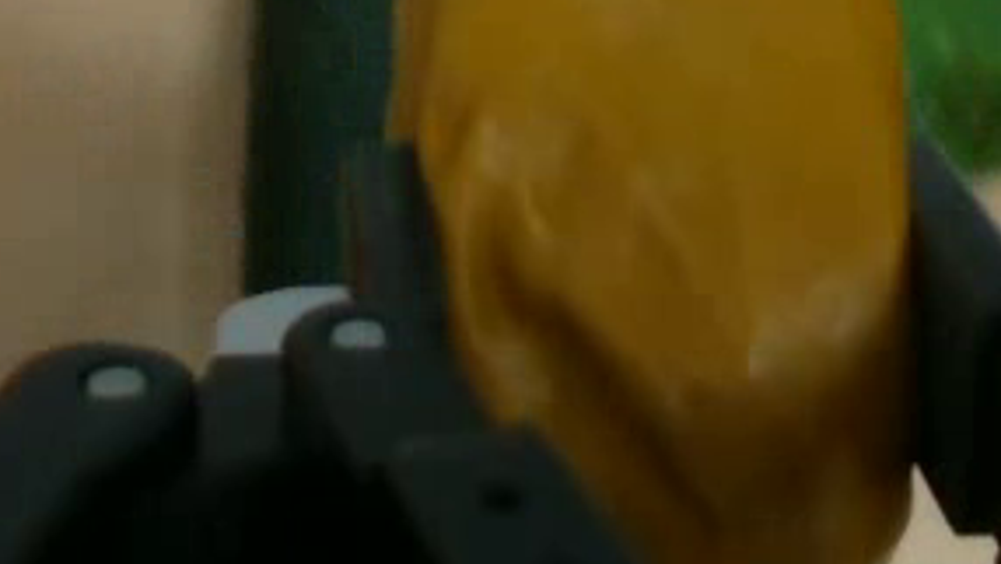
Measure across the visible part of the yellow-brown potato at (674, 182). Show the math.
Physical size ~ 3.9 cm
Edge pixels: (428, 182), (908, 182)
Apparent size = 908 - 428 = 480 px
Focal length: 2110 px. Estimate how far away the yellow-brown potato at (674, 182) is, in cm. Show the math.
Depth = focal length * physical size / apparent size = 2110 * 3.9 / 480 = 17.1 cm
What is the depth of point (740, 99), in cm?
17.0
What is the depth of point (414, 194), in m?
0.173
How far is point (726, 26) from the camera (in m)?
0.173
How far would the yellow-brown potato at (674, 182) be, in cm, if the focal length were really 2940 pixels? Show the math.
Depth = focal length * physical size / apparent size = 2940 * 3.9 / 480 = 23.9 cm
